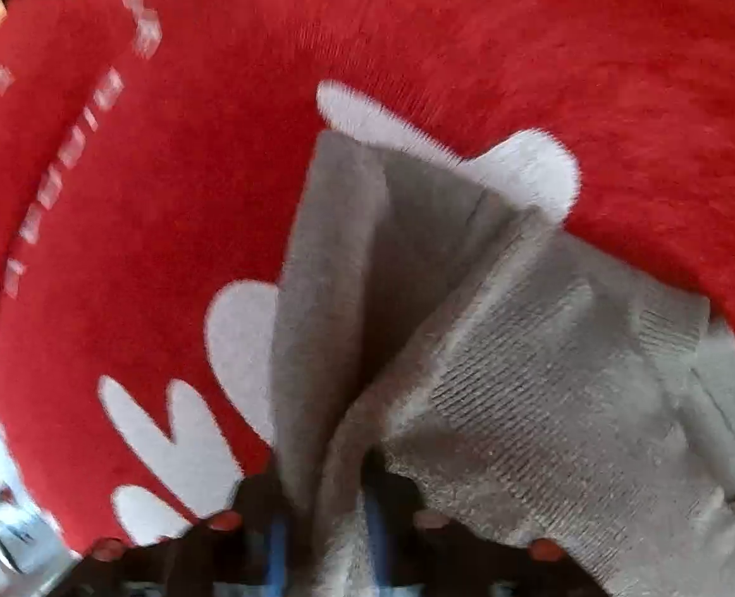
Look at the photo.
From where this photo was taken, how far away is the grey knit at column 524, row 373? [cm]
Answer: 12.7 centimetres
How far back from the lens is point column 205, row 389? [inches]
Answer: 6.7 inches
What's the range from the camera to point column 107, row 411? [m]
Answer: 0.189 metres
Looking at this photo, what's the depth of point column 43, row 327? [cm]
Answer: 20.8 centimetres
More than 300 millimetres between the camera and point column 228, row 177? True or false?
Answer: False
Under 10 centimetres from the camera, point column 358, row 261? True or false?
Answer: False
